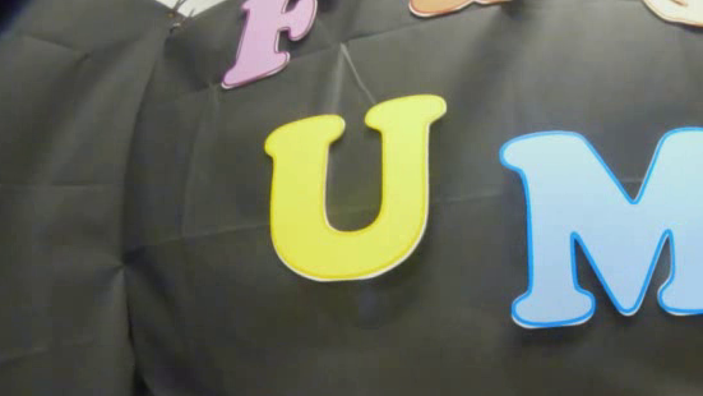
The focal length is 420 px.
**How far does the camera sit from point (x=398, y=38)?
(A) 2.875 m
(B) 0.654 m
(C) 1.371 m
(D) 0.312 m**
(B)

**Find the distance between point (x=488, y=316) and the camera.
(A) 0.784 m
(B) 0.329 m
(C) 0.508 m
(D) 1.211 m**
(C)

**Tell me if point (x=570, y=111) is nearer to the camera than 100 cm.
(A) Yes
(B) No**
(A)

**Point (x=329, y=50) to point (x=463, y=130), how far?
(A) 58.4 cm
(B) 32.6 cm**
(B)

